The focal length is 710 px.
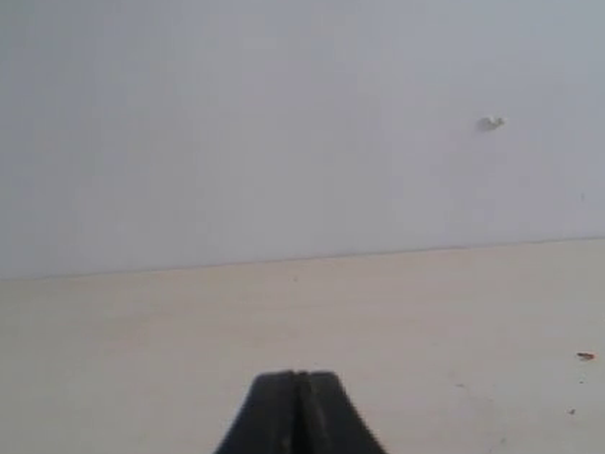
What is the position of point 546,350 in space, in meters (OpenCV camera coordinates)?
(0.180, 0.091, 0.529)

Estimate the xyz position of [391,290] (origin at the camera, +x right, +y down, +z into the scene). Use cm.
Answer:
(8.0, 5.7, 63.9)

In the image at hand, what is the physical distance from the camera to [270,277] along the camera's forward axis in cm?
68.5

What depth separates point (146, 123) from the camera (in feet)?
2.148

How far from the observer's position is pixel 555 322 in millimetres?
567

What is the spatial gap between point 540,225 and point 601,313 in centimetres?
14.6

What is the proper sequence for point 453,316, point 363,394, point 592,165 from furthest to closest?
point 592,165 → point 453,316 → point 363,394

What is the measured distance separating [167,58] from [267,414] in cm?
57.0

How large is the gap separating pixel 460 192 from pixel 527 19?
6.48 inches

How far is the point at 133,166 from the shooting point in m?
0.673

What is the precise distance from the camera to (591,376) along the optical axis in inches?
19.56

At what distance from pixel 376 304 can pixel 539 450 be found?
0.211 metres

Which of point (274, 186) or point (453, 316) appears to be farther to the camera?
point (274, 186)

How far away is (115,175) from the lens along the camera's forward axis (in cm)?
67.6

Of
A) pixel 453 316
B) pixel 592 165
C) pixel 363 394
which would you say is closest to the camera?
pixel 363 394

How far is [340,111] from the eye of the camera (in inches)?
25.72

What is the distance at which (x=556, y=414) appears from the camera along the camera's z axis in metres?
0.462

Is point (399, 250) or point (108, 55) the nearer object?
point (108, 55)

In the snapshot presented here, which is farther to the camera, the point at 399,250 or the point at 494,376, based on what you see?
the point at 399,250

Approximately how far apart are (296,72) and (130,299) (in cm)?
26.1

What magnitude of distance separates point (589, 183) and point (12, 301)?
0.564 meters

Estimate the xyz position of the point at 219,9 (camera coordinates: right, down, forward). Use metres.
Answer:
(-0.071, -0.187, 0.612)

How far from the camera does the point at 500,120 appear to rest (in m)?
0.658
